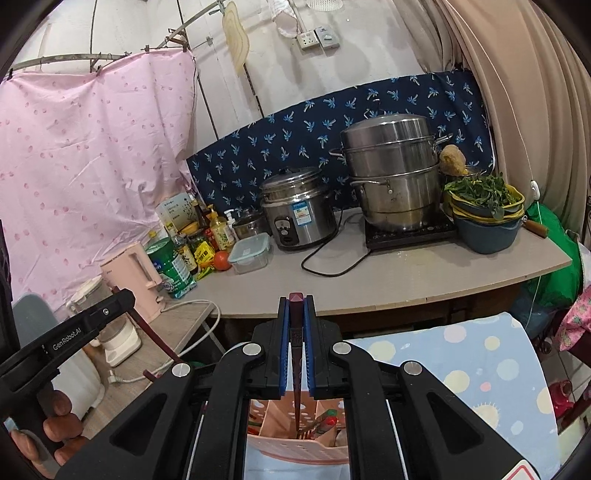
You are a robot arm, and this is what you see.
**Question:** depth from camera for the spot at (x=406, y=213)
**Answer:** 0.568 meters

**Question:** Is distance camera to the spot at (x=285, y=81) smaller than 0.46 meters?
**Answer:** no

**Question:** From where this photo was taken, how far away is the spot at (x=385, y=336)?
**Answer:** 0.416 meters

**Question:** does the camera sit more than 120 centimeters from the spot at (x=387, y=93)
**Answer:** no

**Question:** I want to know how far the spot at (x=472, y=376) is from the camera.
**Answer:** 0.247 meters

